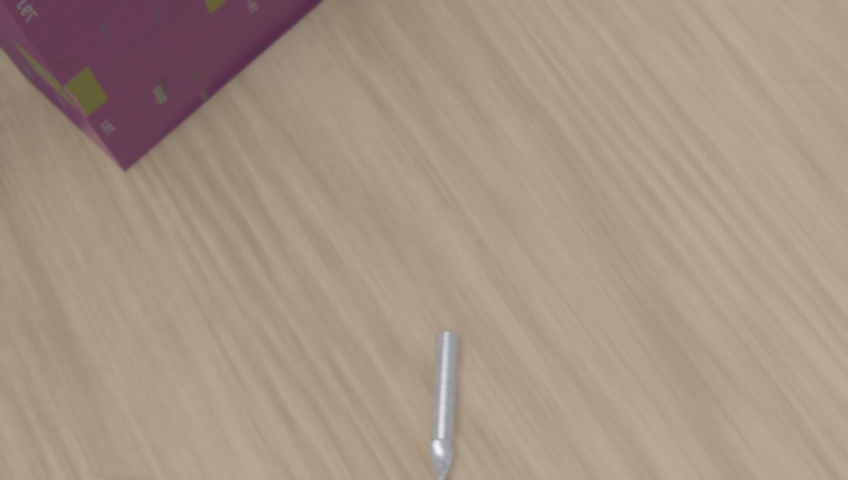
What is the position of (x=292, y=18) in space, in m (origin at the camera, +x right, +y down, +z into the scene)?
(-0.050, -0.084, 0.334)

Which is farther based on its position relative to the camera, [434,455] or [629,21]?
[629,21]

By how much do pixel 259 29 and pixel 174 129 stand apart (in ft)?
0.157

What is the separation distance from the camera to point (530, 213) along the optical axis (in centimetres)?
31.4

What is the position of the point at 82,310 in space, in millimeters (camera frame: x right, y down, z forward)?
(-116, 24, 299)

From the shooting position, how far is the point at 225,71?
32.2 centimetres

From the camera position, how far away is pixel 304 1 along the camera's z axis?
0.332 meters

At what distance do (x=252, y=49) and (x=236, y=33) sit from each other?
0.62 inches

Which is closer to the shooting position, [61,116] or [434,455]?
[434,455]

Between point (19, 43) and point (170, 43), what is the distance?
0.150 ft

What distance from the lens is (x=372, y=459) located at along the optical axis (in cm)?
28.3

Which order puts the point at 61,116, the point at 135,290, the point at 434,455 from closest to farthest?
the point at 434,455
the point at 135,290
the point at 61,116

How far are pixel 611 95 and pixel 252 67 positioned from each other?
0.136 m

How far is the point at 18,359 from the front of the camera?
11.52 inches

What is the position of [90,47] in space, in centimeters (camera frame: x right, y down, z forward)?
(-9.7, -5.6, 25.7)

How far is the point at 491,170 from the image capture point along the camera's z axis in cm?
31.9

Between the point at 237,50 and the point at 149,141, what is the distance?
1.79 inches

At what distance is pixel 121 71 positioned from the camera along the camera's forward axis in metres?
0.276

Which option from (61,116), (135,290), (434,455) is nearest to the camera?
(434,455)

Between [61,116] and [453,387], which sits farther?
[61,116]

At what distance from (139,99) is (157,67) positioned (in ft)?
0.042

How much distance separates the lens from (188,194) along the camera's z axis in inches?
12.37

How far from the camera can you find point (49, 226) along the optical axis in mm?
309
